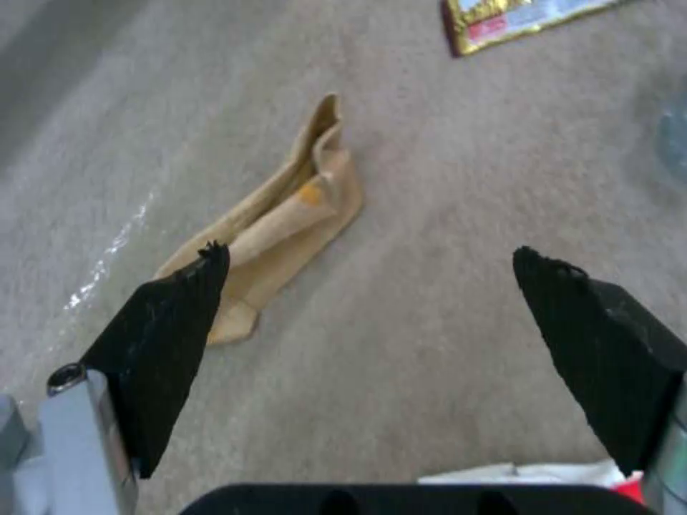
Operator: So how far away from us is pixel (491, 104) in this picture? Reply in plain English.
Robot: The estimated depth of pixel (491, 104) from the camera is 29.8 cm.
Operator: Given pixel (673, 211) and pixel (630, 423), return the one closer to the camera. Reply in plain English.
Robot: In this photo, of pixel (673, 211) and pixel (630, 423), the one closer to the camera is pixel (630, 423).
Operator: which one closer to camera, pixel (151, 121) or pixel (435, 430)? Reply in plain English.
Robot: Between pixel (151, 121) and pixel (435, 430), the lens is nearest to pixel (435, 430).
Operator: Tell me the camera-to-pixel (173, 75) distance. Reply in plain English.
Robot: The camera is separated from pixel (173, 75) by 34.7 cm.
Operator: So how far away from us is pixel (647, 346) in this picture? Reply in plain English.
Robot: The camera is separated from pixel (647, 346) by 7.2 cm.
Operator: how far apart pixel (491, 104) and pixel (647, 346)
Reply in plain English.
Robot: The vector from pixel (491, 104) to pixel (647, 346) has a length of 26.1 cm.
